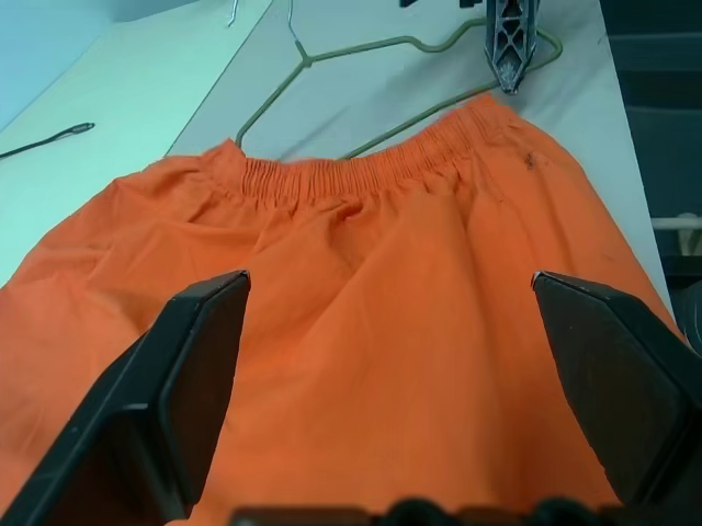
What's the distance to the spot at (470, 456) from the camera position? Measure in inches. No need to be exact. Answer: It's 6 in away.
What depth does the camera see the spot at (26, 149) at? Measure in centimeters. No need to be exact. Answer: The depth is 58 cm.
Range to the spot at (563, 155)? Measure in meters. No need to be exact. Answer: The depth is 0.23 m.
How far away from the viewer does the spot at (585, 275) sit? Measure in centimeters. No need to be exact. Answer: 18 cm, roughly.
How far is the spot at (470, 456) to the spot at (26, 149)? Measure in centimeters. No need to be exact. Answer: Around 68 cm.
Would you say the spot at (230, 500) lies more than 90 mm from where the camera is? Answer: yes
